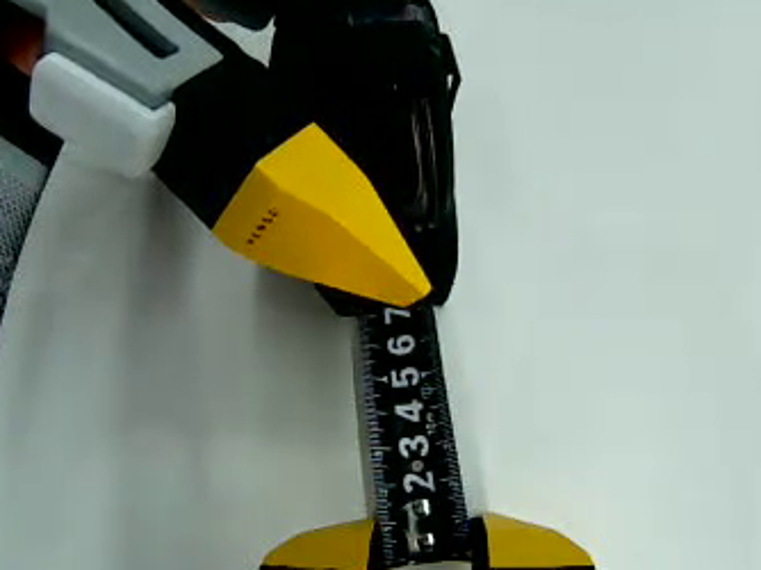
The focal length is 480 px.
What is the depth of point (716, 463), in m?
0.12
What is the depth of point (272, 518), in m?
0.12
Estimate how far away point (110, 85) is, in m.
0.07
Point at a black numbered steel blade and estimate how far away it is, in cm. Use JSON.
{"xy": [420, 514], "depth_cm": 10.6}
